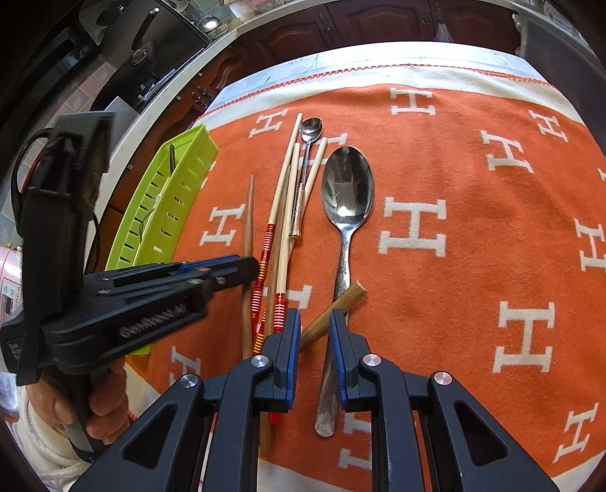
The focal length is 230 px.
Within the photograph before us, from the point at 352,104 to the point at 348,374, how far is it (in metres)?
0.257

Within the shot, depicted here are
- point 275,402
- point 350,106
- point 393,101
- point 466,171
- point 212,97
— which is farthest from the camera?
point 212,97

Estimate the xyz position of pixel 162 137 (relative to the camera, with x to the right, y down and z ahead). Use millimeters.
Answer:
(-360, -292, 410)

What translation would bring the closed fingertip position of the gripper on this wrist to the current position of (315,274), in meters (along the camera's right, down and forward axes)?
(0.000, -0.027, 0.034)

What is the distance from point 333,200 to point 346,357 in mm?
115

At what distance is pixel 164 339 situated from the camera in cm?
20.1

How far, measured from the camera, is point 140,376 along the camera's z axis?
0.654 ft

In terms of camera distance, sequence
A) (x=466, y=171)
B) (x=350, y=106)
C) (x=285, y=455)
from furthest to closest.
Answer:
1. (x=350, y=106)
2. (x=466, y=171)
3. (x=285, y=455)

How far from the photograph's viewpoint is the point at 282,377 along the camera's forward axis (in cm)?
7.4

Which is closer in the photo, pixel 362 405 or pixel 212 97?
pixel 362 405

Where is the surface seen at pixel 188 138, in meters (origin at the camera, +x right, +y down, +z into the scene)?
(-0.181, -0.176, 0.268)

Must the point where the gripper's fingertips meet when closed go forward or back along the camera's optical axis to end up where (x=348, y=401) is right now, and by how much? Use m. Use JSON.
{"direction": "back", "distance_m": 0.062}

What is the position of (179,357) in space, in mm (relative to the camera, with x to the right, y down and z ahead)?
(-131, 94, 185)

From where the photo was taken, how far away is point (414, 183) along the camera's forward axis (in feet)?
0.518

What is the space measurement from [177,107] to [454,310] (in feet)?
2.234

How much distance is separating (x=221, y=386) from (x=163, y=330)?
1.27 inches

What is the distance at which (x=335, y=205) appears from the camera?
16.4 centimetres

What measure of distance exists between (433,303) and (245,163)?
0.232m

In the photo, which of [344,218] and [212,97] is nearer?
[344,218]

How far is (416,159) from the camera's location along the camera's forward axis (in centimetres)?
16.4

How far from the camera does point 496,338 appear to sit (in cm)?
10.4

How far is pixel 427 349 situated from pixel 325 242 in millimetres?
102

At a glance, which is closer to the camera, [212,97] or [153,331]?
[153,331]

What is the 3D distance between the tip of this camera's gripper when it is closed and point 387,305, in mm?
46

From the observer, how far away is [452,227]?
0.138 meters

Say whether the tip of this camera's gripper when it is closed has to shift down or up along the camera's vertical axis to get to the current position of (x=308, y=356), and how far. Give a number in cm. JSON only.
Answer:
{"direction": "down", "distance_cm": 2.7}

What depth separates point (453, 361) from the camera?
0.364 feet
